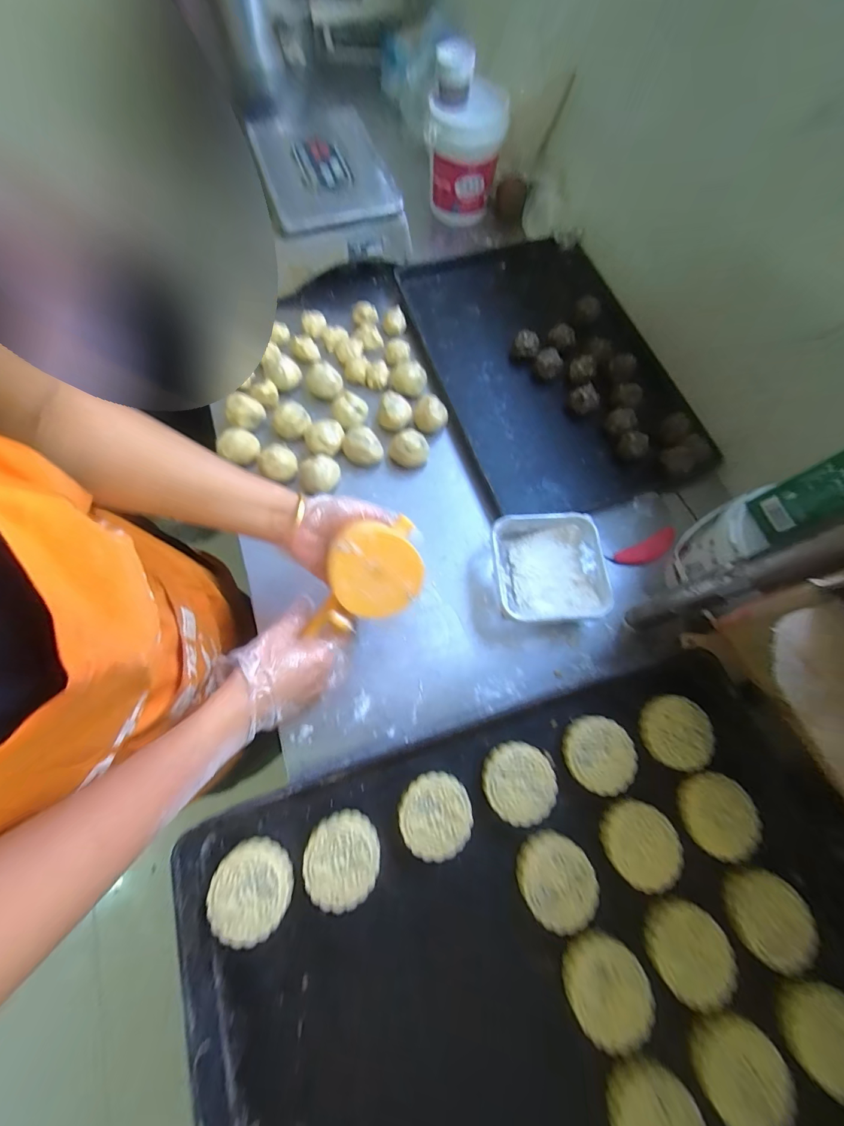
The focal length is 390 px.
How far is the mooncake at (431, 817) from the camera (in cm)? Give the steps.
Endpoints: (435, 772), (435, 863)
Actual size ≈ 9.2 cm
Size in the image = 863 - 772 = 91 px
Distance = focal length × actual size / size in the image = 390 × 9.2 / 91 = 39.4 cm
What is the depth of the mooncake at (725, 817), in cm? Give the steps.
Endpoints: (720, 774), (720, 861)
Actual size ≈ 8.9 cm
Size in the image = 861 - 774 = 87 px
Distance = focal length × actual size / size in the image = 390 × 8.9 / 87 = 39.9 cm
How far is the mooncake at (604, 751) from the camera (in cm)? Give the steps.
Endpoints: (599, 716), (599, 796)
Actual size ≈ 8.6 cm
Size in the image = 796 - 716 = 80 px
Distance = focal length × actual size / size in the image = 390 × 8.6 / 80 = 41.9 cm
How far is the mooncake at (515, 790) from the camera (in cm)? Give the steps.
Endpoints: (520, 742), (520, 827)
Actual size ≈ 8.9 cm
Size in the image = 827 - 742 = 85 px
Distance = focal length × actual size / size in the image = 390 × 8.9 / 85 = 40.8 cm
